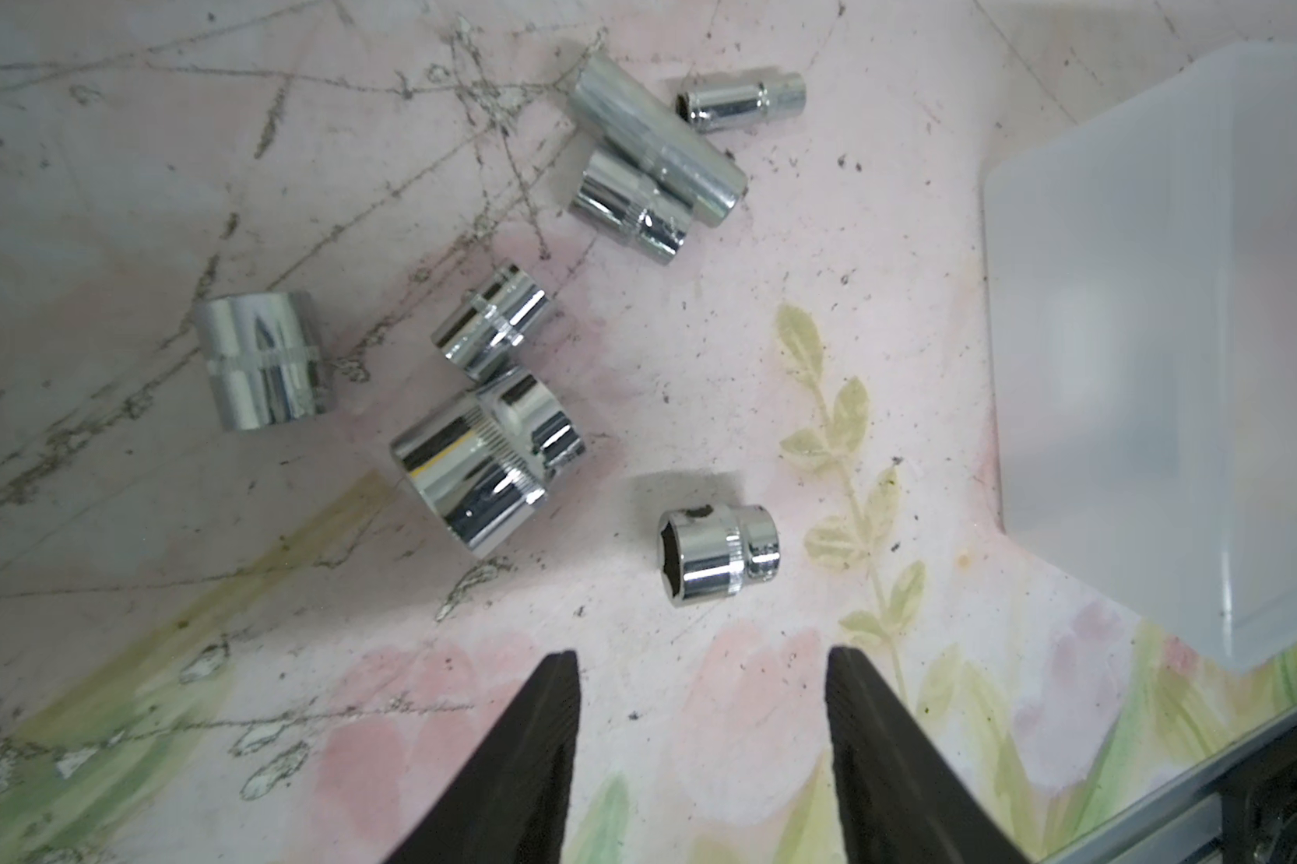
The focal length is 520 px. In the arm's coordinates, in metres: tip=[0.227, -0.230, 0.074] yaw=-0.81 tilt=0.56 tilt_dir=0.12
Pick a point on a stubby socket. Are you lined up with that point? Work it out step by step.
Stubby socket: pixel (718, 554)
Going straight down, the gripper lands at: (629, 565)
Error right in the picture ≈ 0.017 m
Error up in the picture ≈ 0.008 m
Picture right, in the arm's axes = (cos(yaw), sin(yaw)) = (cos(-0.81), sin(-0.81)) = (0.689, -0.724)
Picture up, in the arm's axes = (-sin(yaw), cos(yaw)) = (0.724, 0.689)
Move = error right · picture right + error up · picture up = 0.017 · (0.689, -0.724) + 0.008 · (0.724, 0.689) = (0.018, -0.007) m
Target = tip + move = (0.227, -0.230) + (0.018, -0.007) = (0.245, -0.237) m
Distance to move = √(0.018² + (-0.007)²) = 0.019 m
Lined up (within 0.02 m)? 0.019 < 0.02, so yes
